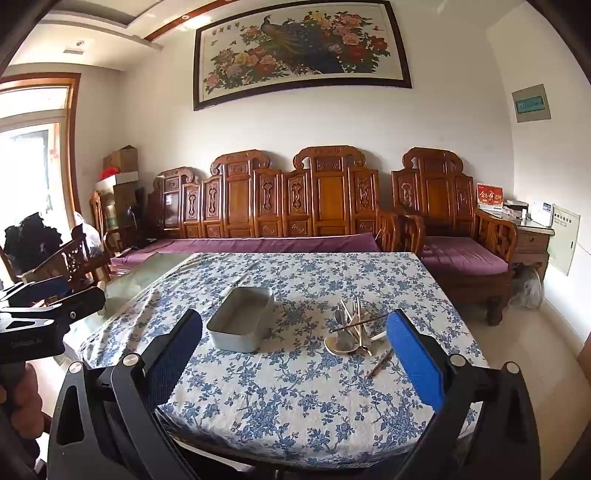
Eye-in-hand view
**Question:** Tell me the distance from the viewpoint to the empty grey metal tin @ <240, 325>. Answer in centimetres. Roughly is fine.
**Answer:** Estimated at 56 centimetres.

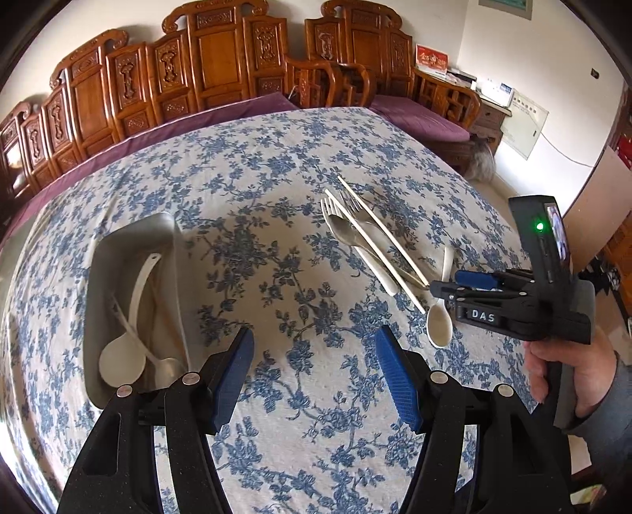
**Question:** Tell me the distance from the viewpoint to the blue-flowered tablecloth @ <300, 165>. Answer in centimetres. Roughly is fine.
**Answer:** Estimated at 39 centimetres.

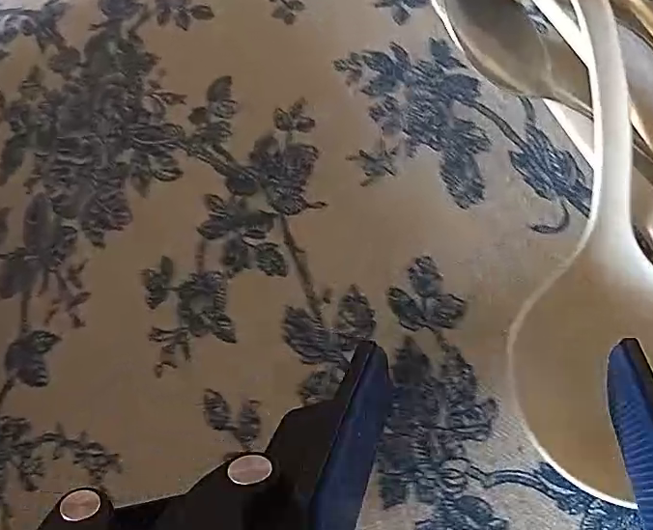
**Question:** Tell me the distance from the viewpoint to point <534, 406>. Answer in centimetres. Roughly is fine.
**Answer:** Estimated at 12 centimetres.

